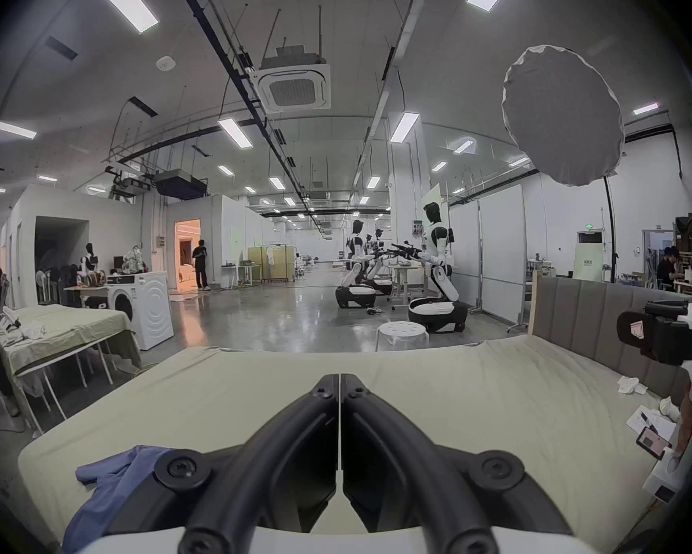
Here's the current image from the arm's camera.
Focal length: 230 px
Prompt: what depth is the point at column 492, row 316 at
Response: The distance between the lens and the point at column 492, row 316 is 2.87 m.

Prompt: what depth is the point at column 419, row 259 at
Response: The distance between the lens and the point at column 419, row 259 is 2.44 m.

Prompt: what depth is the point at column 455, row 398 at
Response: The distance between the lens and the point at column 455, row 398 is 0.62 m.

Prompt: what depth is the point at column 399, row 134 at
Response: The distance between the lens and the point at column 399, row 134 is 3.97 m.

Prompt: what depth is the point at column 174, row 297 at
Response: The distance between the lens and the point at column 174, row 297 is 4.91 m.

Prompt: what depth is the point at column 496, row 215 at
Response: The distance between the lens and the point at column 496, row 215 is 2.66 m.

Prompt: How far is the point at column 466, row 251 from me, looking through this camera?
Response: The camera is separated from the point at column 466, row 251 by 3.56 m.

